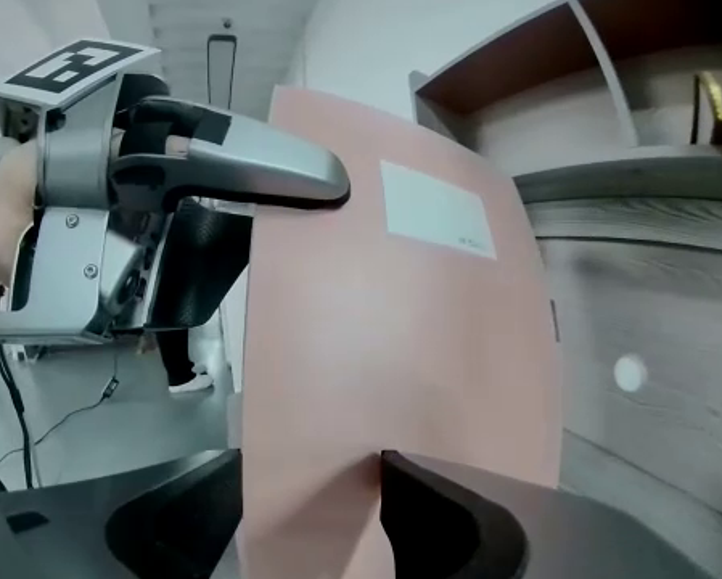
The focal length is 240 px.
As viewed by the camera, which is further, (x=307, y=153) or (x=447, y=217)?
(x=447, y=217)

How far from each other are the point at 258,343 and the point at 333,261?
1.86 inches

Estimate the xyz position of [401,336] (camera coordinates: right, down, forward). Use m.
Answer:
(0.018, 0.021, 0.107)

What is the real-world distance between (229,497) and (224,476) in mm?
10

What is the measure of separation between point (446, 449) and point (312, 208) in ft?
0.428

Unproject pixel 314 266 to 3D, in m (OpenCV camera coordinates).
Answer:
(-0.019, -0.010, 0.102)

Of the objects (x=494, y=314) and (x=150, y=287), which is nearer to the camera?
(x=150, y=287)

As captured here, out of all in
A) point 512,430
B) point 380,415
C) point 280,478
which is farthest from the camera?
point 512,430

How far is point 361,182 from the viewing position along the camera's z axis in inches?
4.97

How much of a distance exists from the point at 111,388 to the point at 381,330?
5.651ft

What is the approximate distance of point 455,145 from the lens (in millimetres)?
174

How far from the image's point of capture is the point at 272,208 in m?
0.102

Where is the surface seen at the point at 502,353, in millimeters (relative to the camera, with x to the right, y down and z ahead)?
(81, 33, 129)

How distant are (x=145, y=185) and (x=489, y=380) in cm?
18.5

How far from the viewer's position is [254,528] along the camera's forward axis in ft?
0.191

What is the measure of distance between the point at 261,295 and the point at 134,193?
0.071 meters

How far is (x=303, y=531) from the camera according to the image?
0.064 metres

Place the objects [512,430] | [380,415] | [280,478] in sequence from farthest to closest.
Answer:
[512,430]
[380,415]
[280,478]

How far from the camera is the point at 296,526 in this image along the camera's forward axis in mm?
64

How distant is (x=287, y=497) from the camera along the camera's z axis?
0.223ft

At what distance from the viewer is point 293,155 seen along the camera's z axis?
9.3 centimetres

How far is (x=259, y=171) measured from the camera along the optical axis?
0.085 meters
